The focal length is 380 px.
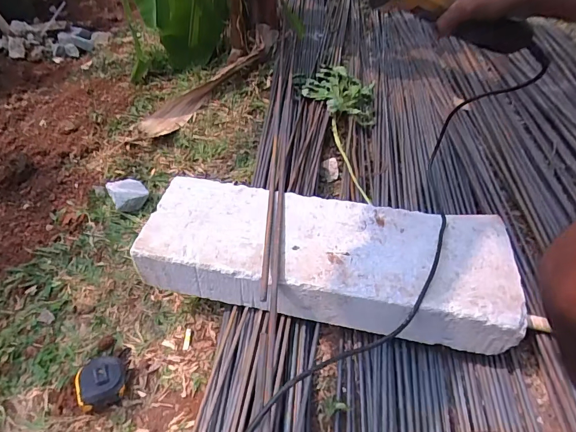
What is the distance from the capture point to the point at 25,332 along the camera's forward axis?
0.73 m

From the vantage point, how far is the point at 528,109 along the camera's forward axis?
1.18 meters

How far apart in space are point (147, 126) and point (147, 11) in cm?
43.5

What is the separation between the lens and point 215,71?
138.6cm

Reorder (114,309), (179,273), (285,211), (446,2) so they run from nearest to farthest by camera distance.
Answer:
(446,2) → (179,273) → (285,211) → (114,309)

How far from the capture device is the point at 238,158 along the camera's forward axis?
1.11 metres

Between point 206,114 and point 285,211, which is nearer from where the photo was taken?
point 285,211

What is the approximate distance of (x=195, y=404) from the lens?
0.62 metres

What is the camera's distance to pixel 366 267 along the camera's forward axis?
599 mm

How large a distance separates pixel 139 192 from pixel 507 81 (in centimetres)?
129.8

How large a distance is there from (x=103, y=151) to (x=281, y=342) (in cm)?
89.2

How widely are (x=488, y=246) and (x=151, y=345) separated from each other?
0.61 meters

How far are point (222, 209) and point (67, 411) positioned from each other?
1.386ft

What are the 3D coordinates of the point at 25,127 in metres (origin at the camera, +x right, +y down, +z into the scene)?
(-0.996, -0.335, 1.381)

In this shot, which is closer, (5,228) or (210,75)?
(5,228)

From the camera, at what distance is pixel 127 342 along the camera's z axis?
708 millimetres

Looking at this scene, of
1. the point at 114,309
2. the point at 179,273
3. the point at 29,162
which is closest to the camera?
the point at 179,273

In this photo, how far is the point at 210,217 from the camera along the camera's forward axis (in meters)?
0.66

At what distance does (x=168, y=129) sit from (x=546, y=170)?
1.07 meters

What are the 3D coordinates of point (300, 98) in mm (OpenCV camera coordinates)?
(34, -350, 1144)

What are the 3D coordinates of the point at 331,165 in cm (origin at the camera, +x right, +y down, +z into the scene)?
(11.2, -13.3, 102.0)

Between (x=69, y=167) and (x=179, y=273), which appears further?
(x=69, y=167)

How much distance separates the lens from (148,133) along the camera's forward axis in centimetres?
118.8
